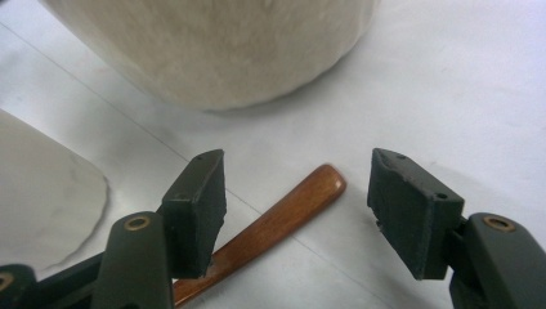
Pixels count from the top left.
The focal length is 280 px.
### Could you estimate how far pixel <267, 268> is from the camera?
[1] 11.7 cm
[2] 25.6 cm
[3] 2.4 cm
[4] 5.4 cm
[1] 11.7 cm

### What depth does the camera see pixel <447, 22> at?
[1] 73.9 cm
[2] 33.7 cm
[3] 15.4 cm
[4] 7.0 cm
[3] 15.4 cm

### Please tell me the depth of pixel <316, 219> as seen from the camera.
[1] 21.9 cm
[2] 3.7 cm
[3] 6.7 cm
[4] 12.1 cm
[4] 12.1 cm

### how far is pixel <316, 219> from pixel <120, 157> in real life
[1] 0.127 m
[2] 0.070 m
[1] 0.127 m

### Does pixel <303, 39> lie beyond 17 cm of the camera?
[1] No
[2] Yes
[1] No

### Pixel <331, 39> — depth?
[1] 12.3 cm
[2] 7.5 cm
[1] 12.3 cm

